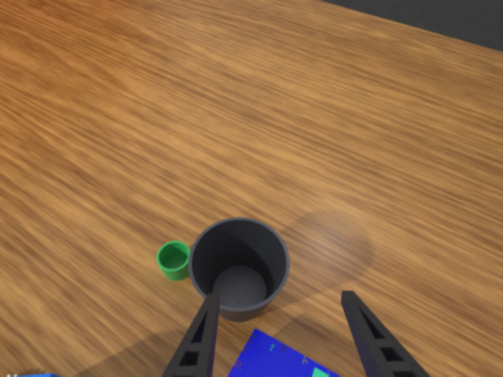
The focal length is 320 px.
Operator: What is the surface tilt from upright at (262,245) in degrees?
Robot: 10 deg
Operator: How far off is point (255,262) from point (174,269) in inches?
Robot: 3.4 inches
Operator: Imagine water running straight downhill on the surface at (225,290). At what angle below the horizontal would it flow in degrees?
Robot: 0 deg
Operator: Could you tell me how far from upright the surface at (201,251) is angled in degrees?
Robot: 10 deg
